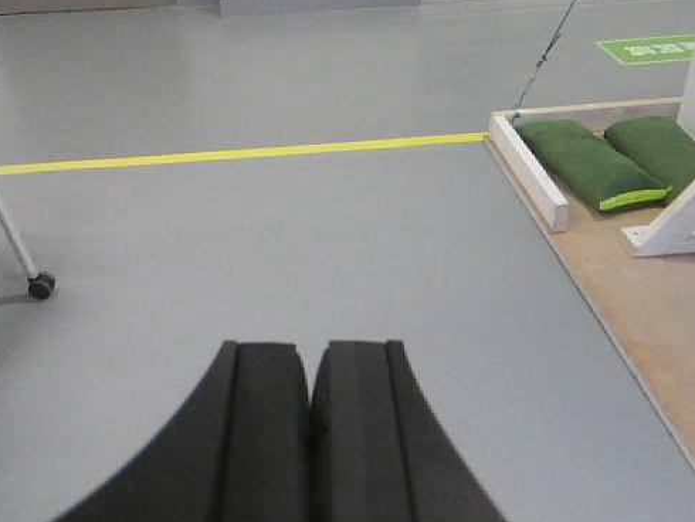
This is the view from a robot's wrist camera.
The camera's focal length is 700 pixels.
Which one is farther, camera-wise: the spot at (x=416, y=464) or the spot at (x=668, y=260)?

The spot at (x=668, y=260) sits farther back.

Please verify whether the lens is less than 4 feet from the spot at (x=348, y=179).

No

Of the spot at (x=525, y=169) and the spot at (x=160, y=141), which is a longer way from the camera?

The spot at (x=160, y=141) is farther.

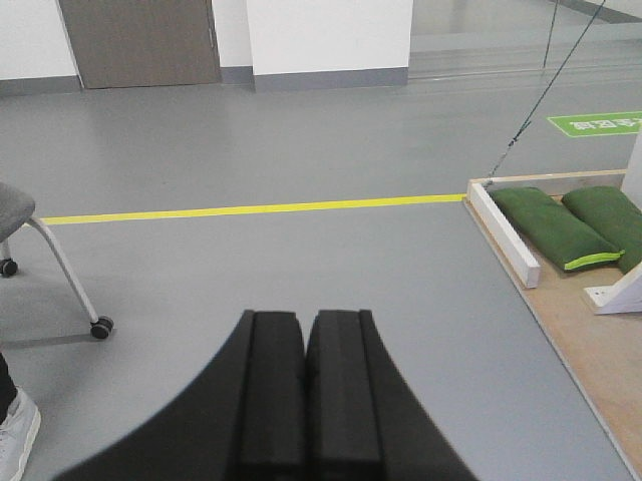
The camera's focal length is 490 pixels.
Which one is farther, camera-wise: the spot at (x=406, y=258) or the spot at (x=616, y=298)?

The spot at (x=406, y=258) sits farther back.

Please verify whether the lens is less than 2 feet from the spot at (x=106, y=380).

No

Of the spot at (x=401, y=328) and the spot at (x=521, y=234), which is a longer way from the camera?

The spot at (x=521, y=234) is farther.

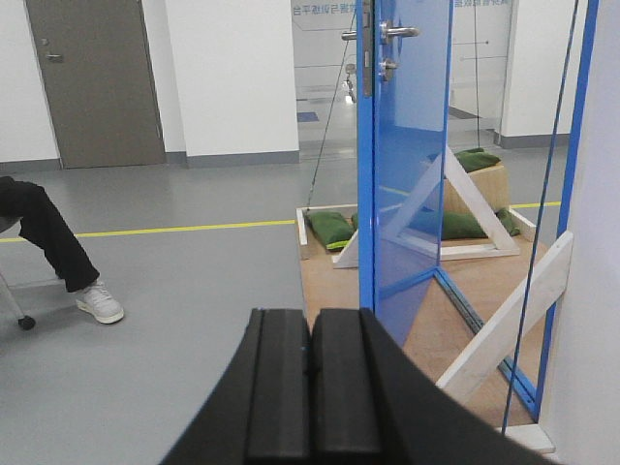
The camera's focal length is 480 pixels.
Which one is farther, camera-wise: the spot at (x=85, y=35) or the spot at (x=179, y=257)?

The spot at (x=85, y=35) sits farther back.

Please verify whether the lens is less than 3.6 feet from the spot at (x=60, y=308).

No

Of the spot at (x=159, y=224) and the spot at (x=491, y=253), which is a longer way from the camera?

The spot at (x=159, y=224) is farther.

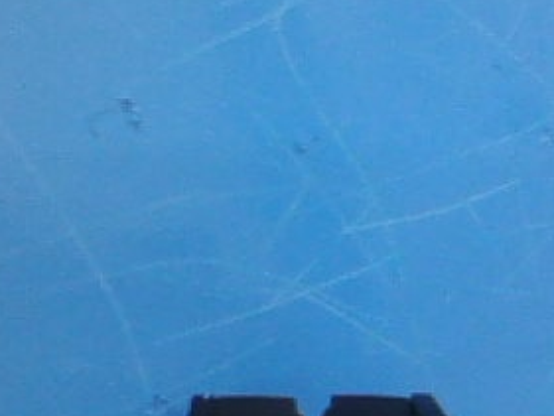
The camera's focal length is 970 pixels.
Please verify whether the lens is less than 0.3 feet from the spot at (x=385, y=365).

No

